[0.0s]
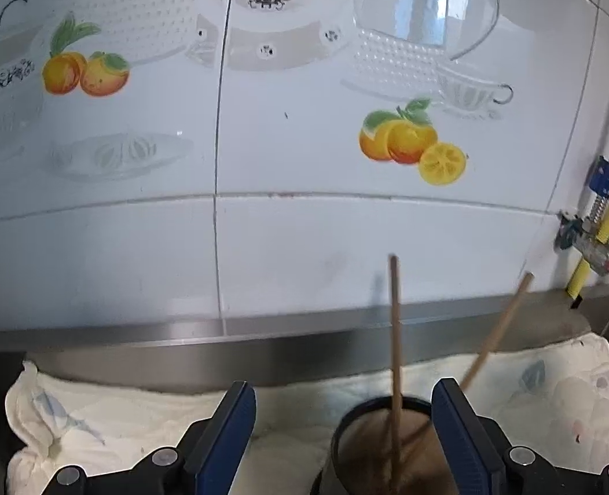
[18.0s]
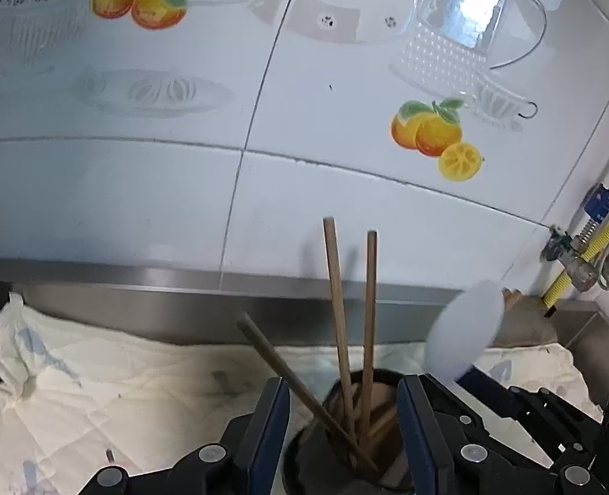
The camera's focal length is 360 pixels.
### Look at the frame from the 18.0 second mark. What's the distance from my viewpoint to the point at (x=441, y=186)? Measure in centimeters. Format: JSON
{"result_cm": 29.2}

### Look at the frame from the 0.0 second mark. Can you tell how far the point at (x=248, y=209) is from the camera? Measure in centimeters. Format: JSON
{"result_cm": 25.5}

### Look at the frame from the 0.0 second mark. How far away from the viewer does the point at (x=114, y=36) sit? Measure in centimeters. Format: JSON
{"result_cm": 17.2}

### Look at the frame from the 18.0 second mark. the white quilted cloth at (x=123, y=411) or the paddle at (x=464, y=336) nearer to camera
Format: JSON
{"result": "paddle"}

